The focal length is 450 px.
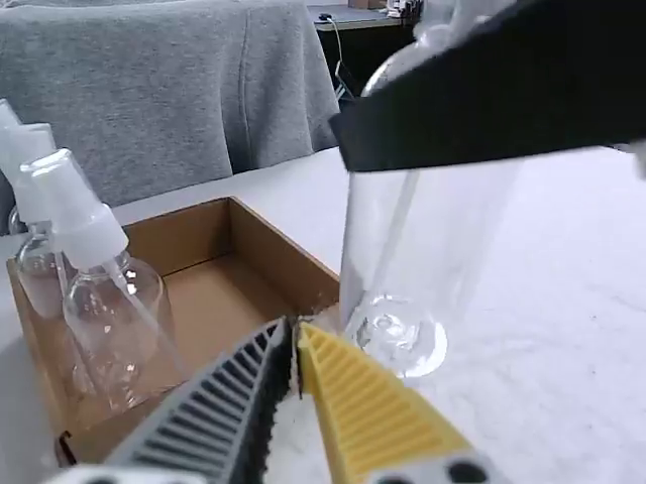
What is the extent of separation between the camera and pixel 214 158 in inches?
19.18

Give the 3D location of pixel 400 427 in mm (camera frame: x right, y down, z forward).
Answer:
(15, 36, 89)

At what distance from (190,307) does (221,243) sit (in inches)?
2.53

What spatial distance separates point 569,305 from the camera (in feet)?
1.082

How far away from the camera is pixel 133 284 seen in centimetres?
20.5

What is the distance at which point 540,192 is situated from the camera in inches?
18.92

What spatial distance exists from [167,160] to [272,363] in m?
0.395

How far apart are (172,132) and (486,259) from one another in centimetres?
31.4

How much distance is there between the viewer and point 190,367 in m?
0.284

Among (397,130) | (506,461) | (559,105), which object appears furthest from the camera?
(506,461)

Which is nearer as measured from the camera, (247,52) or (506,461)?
(506,461)

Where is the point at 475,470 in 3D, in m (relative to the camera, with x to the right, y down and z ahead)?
(0.025, 0.038, 0.076)

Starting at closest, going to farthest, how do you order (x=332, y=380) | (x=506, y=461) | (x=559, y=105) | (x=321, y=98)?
(x=559, y=105) < (x=332, y=380) < (x=506, y=461) < (x=321, y=98)

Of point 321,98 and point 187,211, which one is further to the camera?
point 321,98

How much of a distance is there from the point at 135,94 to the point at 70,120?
0.059 m

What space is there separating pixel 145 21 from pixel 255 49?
116mm

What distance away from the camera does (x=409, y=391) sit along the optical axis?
99mm

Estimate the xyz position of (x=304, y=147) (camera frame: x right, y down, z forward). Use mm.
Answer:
(-25, -117, 556)

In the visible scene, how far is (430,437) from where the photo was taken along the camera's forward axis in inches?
3.38

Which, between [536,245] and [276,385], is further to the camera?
[536,245]

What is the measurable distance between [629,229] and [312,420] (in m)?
0.348

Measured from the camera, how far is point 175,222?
0.343 metres

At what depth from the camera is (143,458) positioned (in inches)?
3.14
